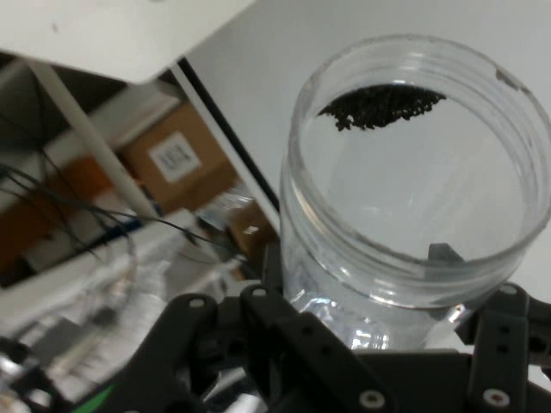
Q: Please report the distance between the lens and the spot at (45, 213). In centimeters, please. A rough figure will do. Spell it out.
A: One hundred twenty-four centimetres
Q: whether the spot at (423, 26) is farther from the viewer than the spot at (180, 36)
(Y/N)
A: Y
Q: What's the depth to the spot at (167, 218)? In centimeters, please. A rough figure will do. Spell it out.
A: One hundred five centimetres
Q: The spot at (200, 272) or the spot at (261, 134), farther from camera?
A: The spot at (200, 272)
Q: Give me the range from the camera to the spot at (21, 98). In centimeters, please. A rough figure will do. Spell it out.
A: One hundred twenty-six centimetres
